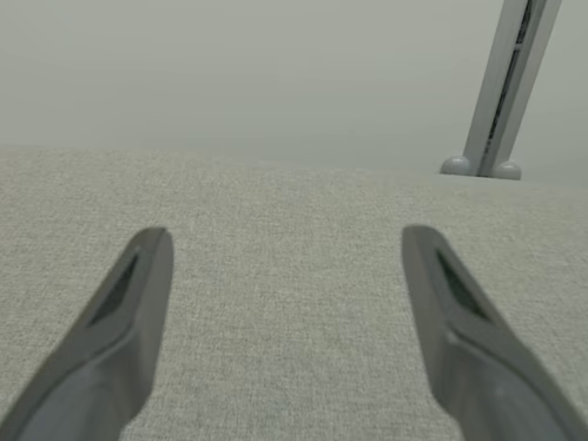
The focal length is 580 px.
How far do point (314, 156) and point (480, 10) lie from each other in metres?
0.300

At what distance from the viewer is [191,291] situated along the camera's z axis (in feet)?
0.960

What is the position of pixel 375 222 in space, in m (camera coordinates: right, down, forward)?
(0.053, 0.001, 0.373)

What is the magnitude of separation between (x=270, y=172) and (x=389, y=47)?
42.5cm

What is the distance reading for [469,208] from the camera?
0.406 metres

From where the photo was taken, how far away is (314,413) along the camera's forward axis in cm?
23.2

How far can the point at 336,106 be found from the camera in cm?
81.6

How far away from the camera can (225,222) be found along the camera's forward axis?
1.170 ft

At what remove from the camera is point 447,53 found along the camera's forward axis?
30.50 inches

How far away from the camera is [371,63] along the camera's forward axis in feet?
2.572

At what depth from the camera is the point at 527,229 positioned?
382 mm

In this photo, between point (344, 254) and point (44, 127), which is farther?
point (44, 127)

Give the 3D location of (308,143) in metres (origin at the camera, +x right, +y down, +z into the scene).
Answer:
(0.021, -0.114, 0.845)

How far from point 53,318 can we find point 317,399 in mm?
129

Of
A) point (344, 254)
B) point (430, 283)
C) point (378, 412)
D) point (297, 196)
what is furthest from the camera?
point (297, 196)

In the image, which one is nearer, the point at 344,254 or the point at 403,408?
the point at 403,408

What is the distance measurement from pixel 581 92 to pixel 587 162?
110 mm

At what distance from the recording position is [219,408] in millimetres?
231

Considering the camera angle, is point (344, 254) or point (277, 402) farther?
point (344, 254)

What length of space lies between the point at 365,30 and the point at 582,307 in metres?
0.549

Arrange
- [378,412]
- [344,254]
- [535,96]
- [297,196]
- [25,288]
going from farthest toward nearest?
[535,96] > [297,196] > [344,254] > [25,288] > [378,412]

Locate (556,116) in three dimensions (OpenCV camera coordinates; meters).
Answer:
(0.373, -0.149, 0.807)

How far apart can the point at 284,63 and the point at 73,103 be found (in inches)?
12.11
